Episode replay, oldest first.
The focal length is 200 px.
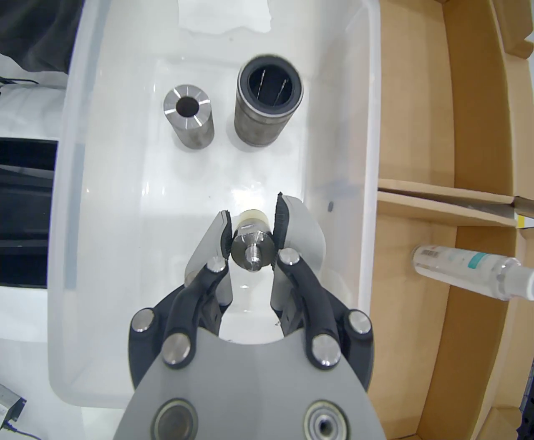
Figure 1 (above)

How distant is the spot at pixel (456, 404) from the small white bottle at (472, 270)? Approximately 20.2 centimeters.
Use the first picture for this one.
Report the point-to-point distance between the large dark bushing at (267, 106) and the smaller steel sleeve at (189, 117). Approximately 6.3 centimeters.
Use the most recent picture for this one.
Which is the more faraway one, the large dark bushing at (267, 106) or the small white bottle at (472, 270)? The more distant is the small white bottle.
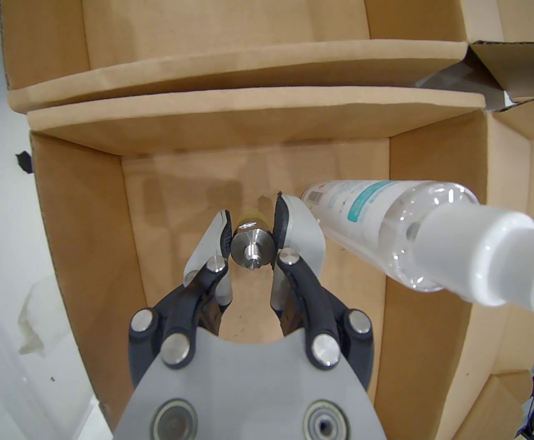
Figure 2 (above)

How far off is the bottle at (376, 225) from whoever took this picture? 7.3 centimeters from the camera.
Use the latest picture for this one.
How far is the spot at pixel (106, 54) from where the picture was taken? 12.6 centimeters.
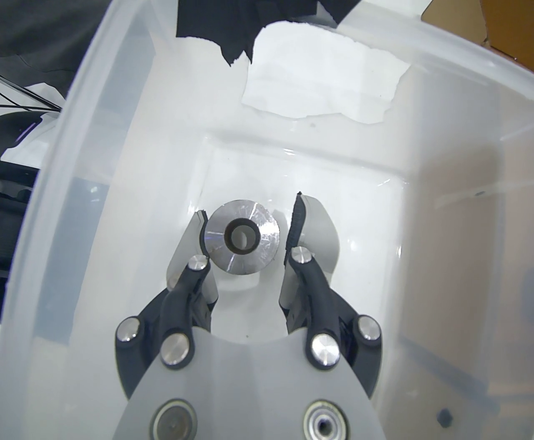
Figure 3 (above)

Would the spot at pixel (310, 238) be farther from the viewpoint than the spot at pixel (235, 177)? No
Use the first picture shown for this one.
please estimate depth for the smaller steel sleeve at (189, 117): Roughly 16.0 centimeters.
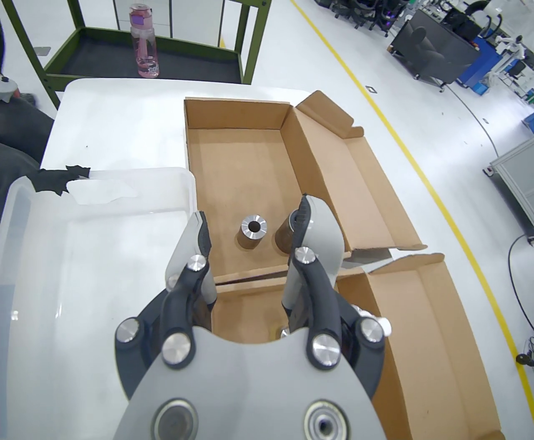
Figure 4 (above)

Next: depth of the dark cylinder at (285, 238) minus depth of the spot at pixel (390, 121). Estimated -156.6 centimeters.
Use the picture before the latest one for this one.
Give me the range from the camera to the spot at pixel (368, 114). Looks like 10.8 centimeters.
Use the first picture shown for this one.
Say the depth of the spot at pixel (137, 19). It's 16.0 centimeters away.
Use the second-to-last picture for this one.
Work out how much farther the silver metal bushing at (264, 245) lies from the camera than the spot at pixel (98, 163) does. I'd say 3.3 centimeters.
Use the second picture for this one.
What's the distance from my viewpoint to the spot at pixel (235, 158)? I'd estimate 14.5 centimeters.
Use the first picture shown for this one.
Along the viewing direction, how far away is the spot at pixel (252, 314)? About 21.9 centimeters.
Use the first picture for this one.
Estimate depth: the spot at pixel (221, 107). Close to 21.4 centimeters.
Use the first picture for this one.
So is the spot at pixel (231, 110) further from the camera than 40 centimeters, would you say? No
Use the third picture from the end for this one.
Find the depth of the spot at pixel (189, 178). That's 14.4 centimeters.
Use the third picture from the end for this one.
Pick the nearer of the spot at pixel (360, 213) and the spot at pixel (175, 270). The spot at pixel (360, 213), by the look of it.
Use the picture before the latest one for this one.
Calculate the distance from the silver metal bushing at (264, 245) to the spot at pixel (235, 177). Approximately 7.5 centimeters.
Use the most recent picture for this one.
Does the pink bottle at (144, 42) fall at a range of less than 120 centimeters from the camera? Yes
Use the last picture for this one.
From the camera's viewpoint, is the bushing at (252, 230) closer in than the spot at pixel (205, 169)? Yes
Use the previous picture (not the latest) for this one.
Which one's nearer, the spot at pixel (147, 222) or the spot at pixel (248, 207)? The spot at pixel (248, 207) is closer.
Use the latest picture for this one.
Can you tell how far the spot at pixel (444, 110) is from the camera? The depth is 245.3 centimeters.
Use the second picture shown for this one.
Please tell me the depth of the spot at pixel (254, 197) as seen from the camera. Around 15.1 centimeters.
